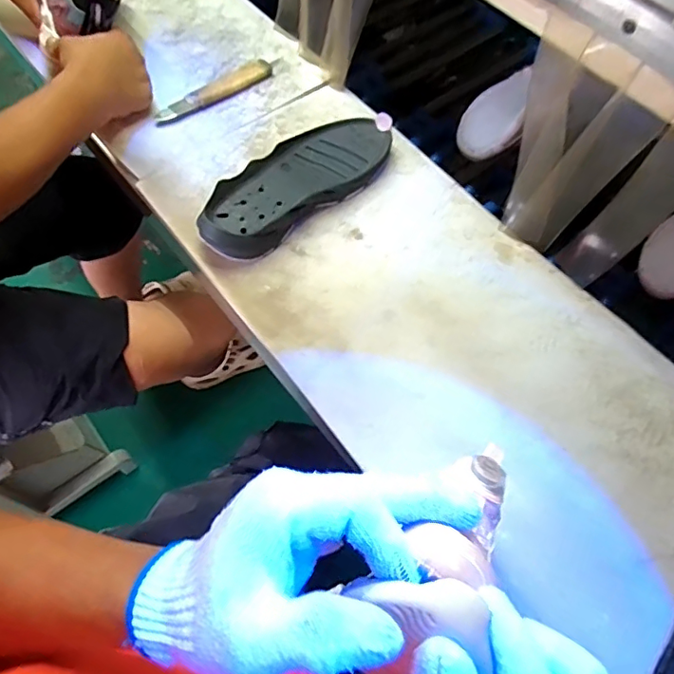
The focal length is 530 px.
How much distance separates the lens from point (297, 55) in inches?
28.64

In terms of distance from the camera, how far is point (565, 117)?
0.476 meters

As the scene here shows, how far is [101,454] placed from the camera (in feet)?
3.660

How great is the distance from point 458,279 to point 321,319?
15.3cm

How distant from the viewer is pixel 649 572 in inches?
17.03

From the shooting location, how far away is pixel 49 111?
52.9 centimetres

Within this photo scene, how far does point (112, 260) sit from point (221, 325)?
45.9 cm

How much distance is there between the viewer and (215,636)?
23.5 centimetres

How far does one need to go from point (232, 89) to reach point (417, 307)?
1.267 ft

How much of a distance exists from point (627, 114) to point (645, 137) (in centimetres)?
2.3

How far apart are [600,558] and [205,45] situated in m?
0.764

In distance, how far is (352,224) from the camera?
1.938 feet

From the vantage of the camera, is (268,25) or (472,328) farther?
(268,25)

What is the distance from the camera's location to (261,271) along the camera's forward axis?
0.561 meters

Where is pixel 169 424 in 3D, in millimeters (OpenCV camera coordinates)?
(-393, 206, 1253)

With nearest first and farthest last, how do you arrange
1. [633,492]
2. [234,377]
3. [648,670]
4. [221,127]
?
[648,670] < [633,492] < [221,127] < [234,377]

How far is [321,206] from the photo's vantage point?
59.2cm

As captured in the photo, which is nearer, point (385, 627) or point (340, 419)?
point (385, 627)

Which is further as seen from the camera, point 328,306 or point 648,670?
point 328,306

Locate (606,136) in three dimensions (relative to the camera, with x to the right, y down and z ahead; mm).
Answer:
(230, -172, 458)

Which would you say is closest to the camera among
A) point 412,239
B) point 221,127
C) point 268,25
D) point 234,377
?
point 412,239

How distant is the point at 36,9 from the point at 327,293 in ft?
1.779

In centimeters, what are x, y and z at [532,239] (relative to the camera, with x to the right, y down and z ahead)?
(21.3, -10.6, 58.4)
